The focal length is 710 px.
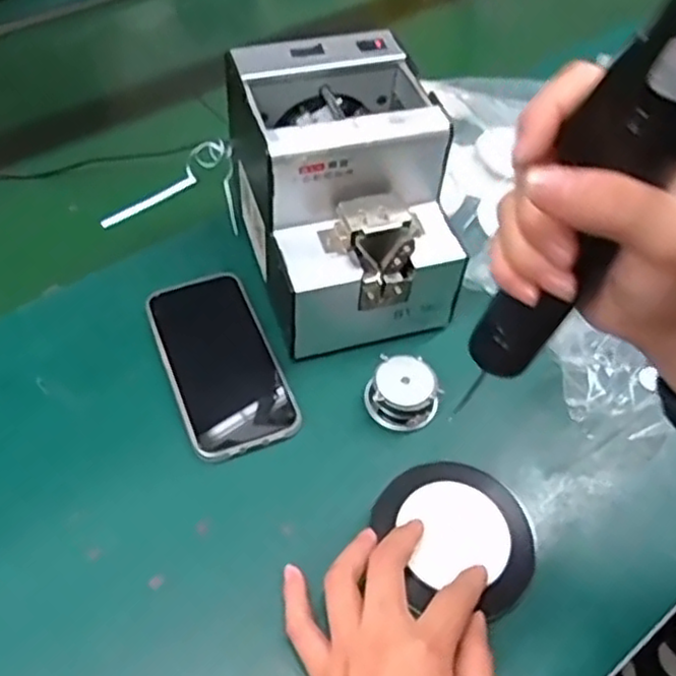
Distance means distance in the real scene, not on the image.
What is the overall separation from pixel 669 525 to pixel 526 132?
1.023 ft

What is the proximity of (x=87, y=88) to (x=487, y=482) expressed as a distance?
702 mm

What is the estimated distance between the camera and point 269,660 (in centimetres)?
39.8

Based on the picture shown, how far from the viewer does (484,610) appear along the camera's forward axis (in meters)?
0.414

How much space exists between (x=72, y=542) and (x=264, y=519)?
11.8cm

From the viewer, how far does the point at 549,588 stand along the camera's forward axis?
0.431 meters

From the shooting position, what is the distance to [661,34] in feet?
0.770

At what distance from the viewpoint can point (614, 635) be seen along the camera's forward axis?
0.417m

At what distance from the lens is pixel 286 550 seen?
0.433 meters

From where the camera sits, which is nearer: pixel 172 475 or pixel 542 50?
pixel 172 475

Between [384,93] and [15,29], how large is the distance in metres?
0.510

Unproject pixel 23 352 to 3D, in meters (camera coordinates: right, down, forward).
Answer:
(-0.228, 0.010, 0.517)

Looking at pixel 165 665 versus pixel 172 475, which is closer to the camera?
pixel 165 665

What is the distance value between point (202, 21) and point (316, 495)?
71.0cm

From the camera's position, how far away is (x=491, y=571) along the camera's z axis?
0.428 meters

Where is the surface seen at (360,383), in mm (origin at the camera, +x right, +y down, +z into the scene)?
(16, 32, 505)

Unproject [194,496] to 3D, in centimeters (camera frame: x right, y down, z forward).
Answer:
(-9.0, 9.9, 44.8)

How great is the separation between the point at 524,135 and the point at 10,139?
765 millimetres

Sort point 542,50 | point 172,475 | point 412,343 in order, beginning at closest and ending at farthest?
point 172,475 → point 412,343 → point 542,50

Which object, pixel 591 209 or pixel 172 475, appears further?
pixel 172 475

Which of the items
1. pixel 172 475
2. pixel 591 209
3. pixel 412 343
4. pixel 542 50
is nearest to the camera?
pixel 591 209

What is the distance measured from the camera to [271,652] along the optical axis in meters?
0.400

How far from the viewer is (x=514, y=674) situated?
397 mm
